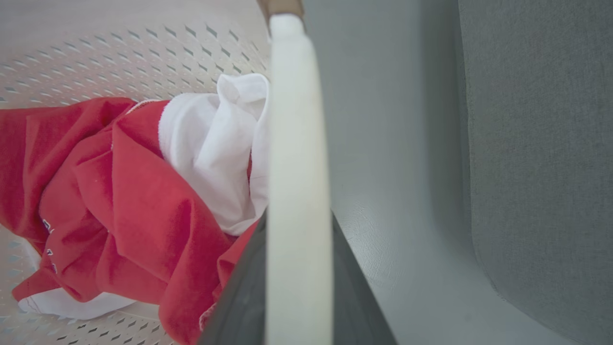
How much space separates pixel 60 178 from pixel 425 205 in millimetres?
300

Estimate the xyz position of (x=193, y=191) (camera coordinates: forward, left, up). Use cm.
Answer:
(13.3, 6.5, 0.0)

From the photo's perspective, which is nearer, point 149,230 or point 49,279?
point 149,230

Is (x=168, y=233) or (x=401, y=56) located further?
(x=401, y=56)

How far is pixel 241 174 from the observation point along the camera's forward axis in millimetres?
158

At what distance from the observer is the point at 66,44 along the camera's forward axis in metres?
0.139

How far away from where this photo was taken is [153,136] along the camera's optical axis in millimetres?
150

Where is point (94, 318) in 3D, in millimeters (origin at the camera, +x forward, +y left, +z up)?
(178, 172, -103)

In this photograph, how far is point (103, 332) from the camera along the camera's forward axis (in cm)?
16.2

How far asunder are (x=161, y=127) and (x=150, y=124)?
0.013 meters

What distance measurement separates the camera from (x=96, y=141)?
170 mm

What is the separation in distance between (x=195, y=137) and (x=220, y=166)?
0.024m

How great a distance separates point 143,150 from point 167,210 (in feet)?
0.137

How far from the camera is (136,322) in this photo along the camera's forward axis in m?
0.174

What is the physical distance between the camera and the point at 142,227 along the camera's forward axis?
13.0 cm

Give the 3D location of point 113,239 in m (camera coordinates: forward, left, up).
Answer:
(0.159, 0.136, -0.035)

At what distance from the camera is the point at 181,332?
136 millimetres

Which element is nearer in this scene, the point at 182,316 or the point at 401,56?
the point at 182,316

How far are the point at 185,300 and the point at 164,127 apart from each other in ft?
0.346

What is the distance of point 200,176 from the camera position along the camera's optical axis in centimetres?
14.7
